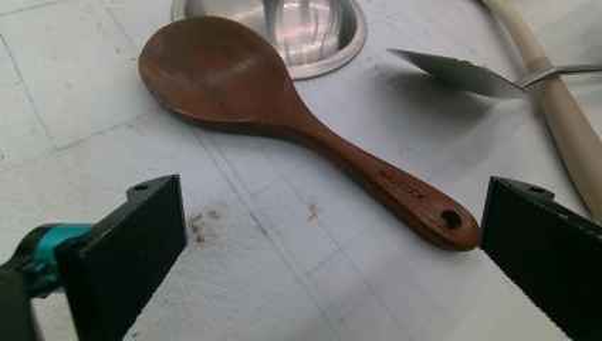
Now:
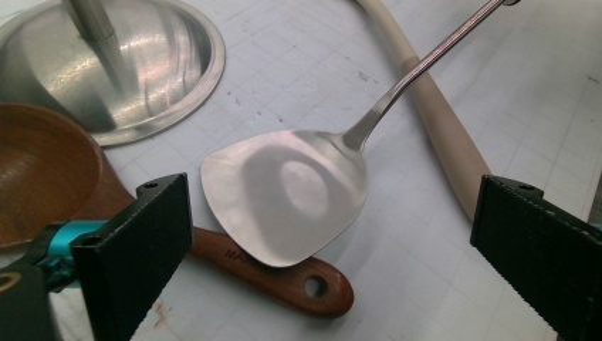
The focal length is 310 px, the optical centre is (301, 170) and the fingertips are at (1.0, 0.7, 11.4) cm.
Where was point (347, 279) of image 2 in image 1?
[476, 221]
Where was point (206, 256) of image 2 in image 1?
[363, 170]
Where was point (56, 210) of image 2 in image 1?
[249, 105]
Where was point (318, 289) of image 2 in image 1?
[450, 222]
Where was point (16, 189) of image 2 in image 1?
[219, 85]
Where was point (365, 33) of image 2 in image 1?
[490, 33]
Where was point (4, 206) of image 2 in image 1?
[213, 95]
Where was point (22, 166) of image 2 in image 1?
[224, 68]
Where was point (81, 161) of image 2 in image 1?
[270, 73]
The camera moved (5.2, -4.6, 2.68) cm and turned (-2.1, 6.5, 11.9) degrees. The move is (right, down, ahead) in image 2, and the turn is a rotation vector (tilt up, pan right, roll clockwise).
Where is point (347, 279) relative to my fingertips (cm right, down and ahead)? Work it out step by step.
Same point in image 1: (476, 221)
Lens distortion: small
With the camera's turn undone = (476, 221) rotated by (2.1, -6.5, -11.9) degrees = (437, 176)
Shift in y = 176 − 279 = -103 px
Pixels from centre = 176 − 170 = 6 px
Depth = (focal length × move down − pixels from centre × move ahead) / shift = (310 × (-4.6) − 6 × 2.68) / (-103) = (-1426 − 16.08) / (-103) = -1442.08 / (-103) = 14.0 cm
Right of the camera = (x − centre x) × depth / focal length = (347 − 301) × 14.0 / 310 = 2.1 cm
Down from the camera = (y − centre y) × depth / focal length = (279 − 170) × 14.0 / 310 = 4.9 cm
Offset = (right, down, depth) − fingertips = (2.1, 4.9, 14.0) − (1.0, 0.7, 11.4) = (1.1, 4.2, 2.6) cm
Between the fingers? no
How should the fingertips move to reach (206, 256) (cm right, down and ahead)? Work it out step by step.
Same point in image 1: (363, 170)
Lens distortion: small
With the camera's turn undone = (363, 170) rotated by (2.1, -6.5, -11.9) degrees = (325, 150)
Shift in x = 325 − 206 = 119 px
Pixels from centre = 325 − 301 = 24 px
Depth = (focal length × move right − pixels from centre × move ahead) / shift = (310 × 5.2 − 24 × 2.68) / 119 = (1612 − 64.32) / 119 = 1547.68 / 119 = 13.0 cm
Right of the camera = (x − centre x) × depth / focal length = (206 − 301) × 13.0 / 310 = -4.0 cm
Down from the camera = (y − centre y) × depth / focal length = (256 − 170) × 13.0 / 310 = 3.6 cm
Offset = (right, down, depth) − fingertips = (-4.0, 3.6, 13.0) − (1.0, 0.7, 11.4) = (-5.0, 2.9, 1.6) cm
Between the fingers? no
